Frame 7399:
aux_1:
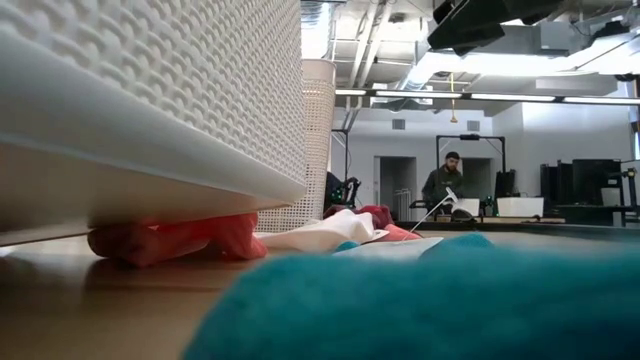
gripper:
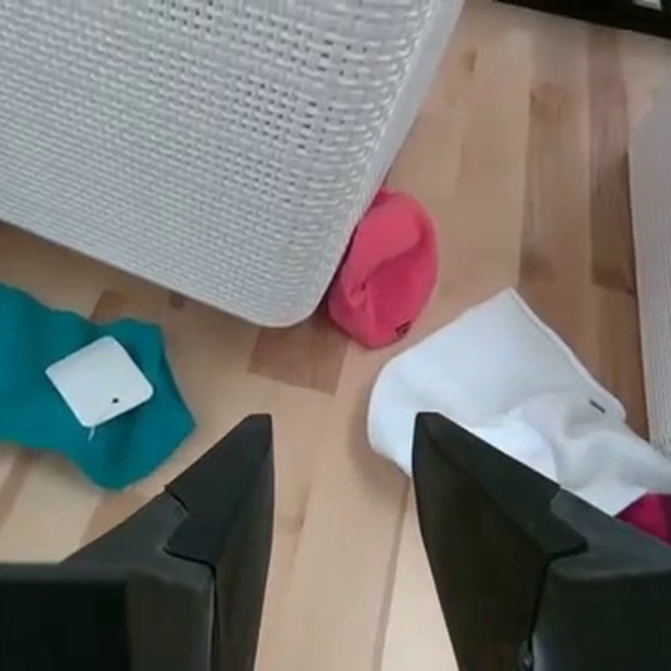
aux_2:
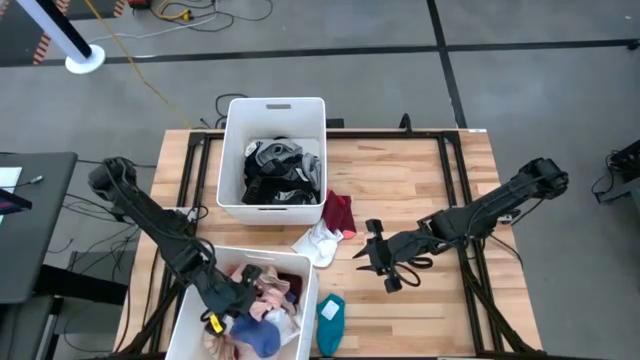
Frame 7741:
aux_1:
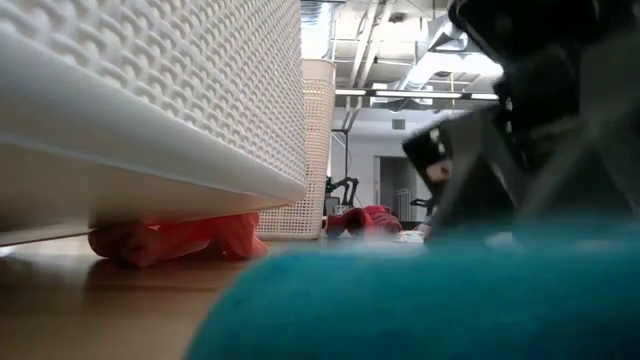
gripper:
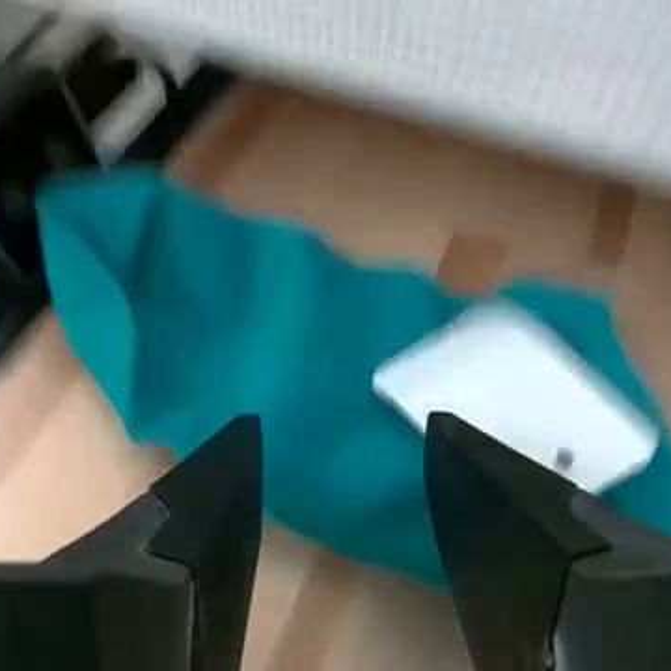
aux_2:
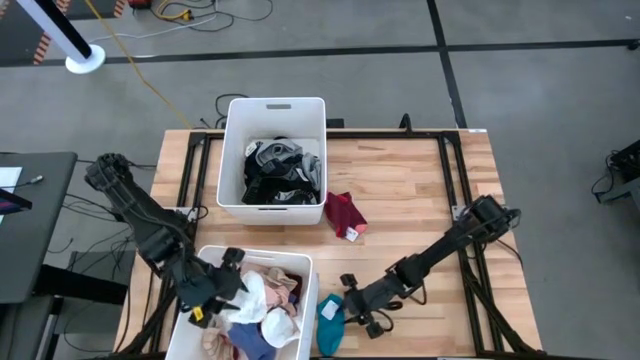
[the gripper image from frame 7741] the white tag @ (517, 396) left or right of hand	right
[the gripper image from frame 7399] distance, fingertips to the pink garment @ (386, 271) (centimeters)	22
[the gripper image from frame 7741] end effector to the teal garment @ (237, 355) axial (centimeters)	3
